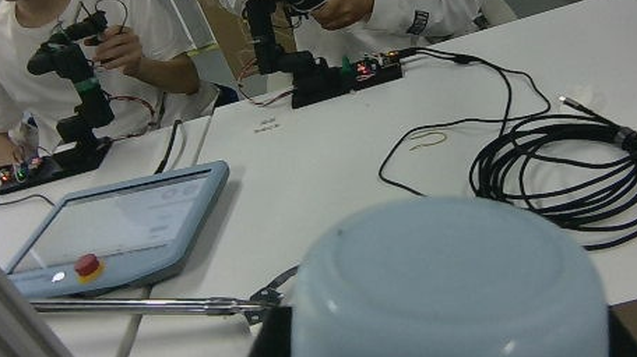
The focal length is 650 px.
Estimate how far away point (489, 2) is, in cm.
152.9
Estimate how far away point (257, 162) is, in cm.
100.2
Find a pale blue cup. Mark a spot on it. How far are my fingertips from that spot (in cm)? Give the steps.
Where the fingertips would meet: pixel (437, 335), depth ≈ 16.0 cm
Pale blue cup: pixel (450, 317), depth ≈ 10.0 cm
Ahead = object depth − fingertip depth = 10.0 − 16.0 = -6.0 cm
Right of the fingertips ≈ -0.2 cm
Down from the fingertips ≈ -2.5 cm
Distance = √(ahead² + right² + down²) = √((-6.0)² + (-0.2)² + (-2.5)²) = 6.5 cm
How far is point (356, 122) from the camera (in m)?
1.016
